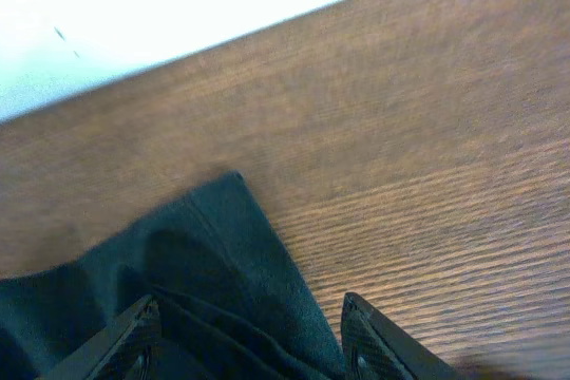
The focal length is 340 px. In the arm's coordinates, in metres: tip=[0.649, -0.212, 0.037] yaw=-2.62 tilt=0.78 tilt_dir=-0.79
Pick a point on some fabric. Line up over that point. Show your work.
Fabric: at (200, 254)
Where the gripper would land: (271, 308)
Offset right in the picture ≈ -0.028 m
Offset up in the picture ≈ 0.020 m
Picture right, in the arm's axes = (cos(yaw), sin(yaw)) = (cos(-2.62), sin(-2.62)) = (-0.867, -0.498)
Picture up, in the arm's axes = (-sin(yaw), cos(yaw)) = (0.498, -0.867)
Move = offset right × picture right + offset up × picture up = -0.028 × (-0.867, -0.498) + 0.020 × (0.498, -0.867) = (0.034, -0.003) m
Target = tip + move = (0.649, -0.212) + (0.034, -0.003) = (0.683, -0.215) m
Length of the move = √(0.034² + (-0.003)²) = 0.034 m
Lined up to begin with (within 0.02 m)? 0.034 ≥ 0.02, so no
